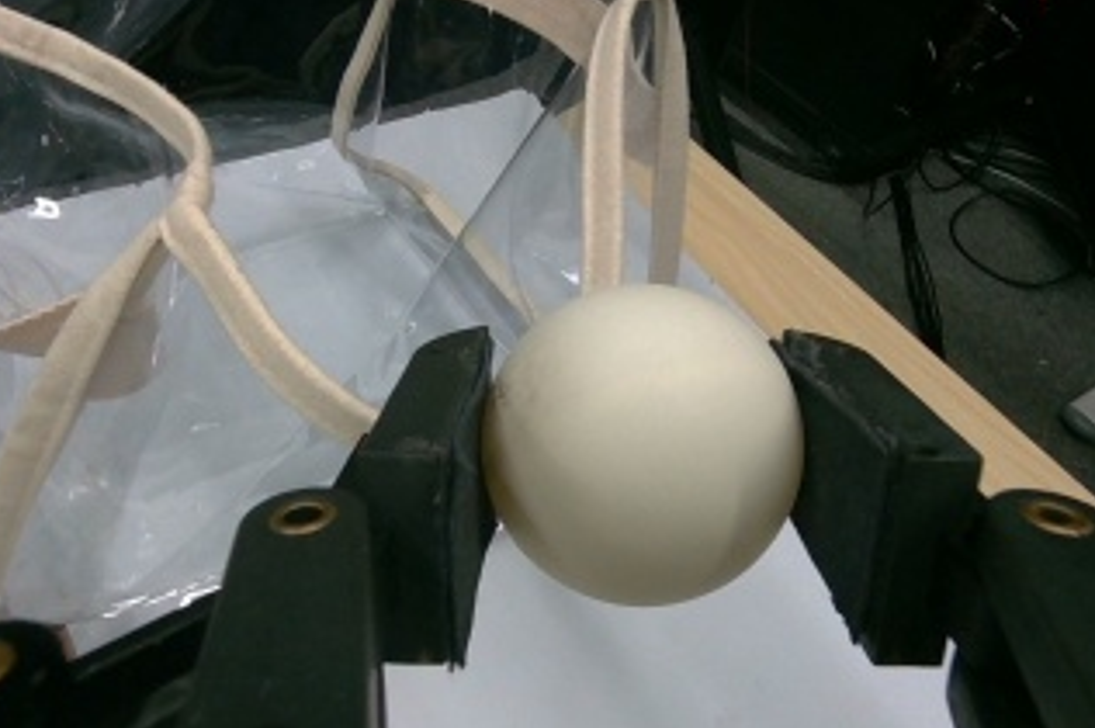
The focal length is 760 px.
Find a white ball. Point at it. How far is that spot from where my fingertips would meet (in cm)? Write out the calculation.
Where the fingertips would meet: pixel (633, 389), depth ~ 11.2 cm
White ball: pixel (642, 452), depth ~ 8.2 cm
Ahead = object depth - fingertip depth = 8.2 - 11.2 = -3.0 cm
Right of the fingertips ~ -0.1 cm
Down from the fingertips ~ 0.5 cm
Total distance = sqrt(ahead**2 + right**2 + down**2) = sqrt((-3.0)**2 + (-0.1)**2 + 0.5**2) = 3.0 cm
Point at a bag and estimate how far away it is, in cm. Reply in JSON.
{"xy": [161, 351], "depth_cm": 17.3}
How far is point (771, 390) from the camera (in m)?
0.088
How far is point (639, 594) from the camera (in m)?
0.087
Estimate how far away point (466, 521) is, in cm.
8.0
